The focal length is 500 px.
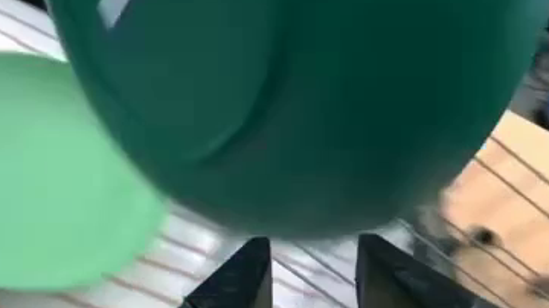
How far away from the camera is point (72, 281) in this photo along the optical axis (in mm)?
413

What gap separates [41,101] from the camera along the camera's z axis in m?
0.508

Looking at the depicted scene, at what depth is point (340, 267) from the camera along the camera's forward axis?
1.954 ft

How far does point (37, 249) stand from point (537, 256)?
2.344 ft

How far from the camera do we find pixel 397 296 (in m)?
0.077

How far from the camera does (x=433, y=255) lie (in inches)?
26.21

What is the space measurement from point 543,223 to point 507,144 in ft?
0.721

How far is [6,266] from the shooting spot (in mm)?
397

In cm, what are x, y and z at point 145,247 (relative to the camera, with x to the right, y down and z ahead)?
(-12.5, 9.1, 47.3)

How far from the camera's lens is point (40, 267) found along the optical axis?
0.414 m

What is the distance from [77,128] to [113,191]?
0.267 ft

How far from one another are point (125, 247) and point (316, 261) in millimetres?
228

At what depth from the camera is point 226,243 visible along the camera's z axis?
21.00 inches

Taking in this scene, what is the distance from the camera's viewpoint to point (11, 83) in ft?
1.601

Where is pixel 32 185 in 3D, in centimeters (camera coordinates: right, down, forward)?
(-22.8, 3.0, 46.2)

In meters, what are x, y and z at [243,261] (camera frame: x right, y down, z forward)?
(-0.006, 0.020, 0.090)
